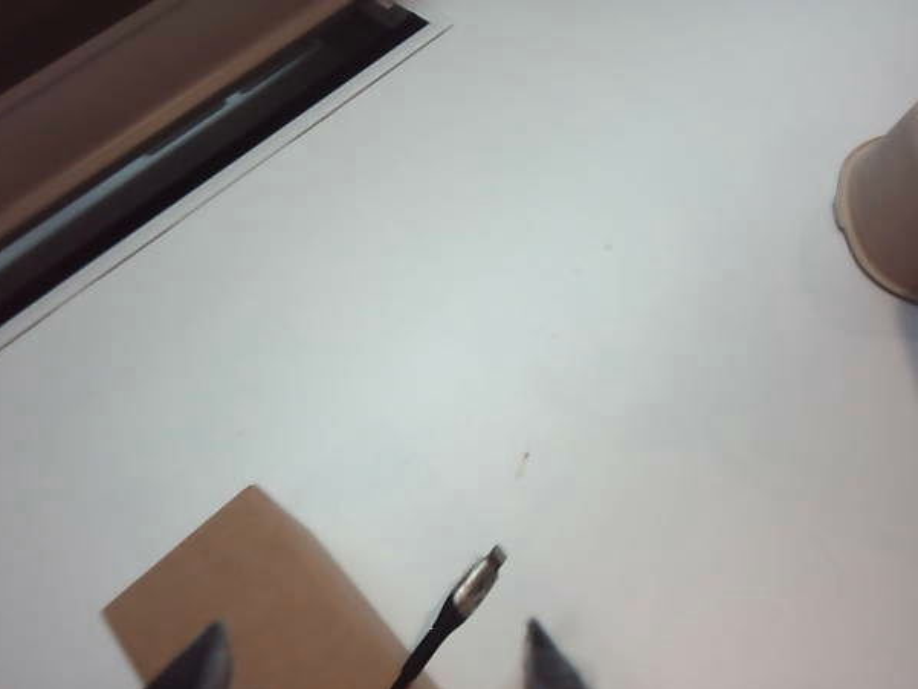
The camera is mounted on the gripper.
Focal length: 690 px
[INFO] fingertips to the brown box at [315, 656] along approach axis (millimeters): 87
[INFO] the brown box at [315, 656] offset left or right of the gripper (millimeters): left 32
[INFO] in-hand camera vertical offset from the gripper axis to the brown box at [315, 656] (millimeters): down 111
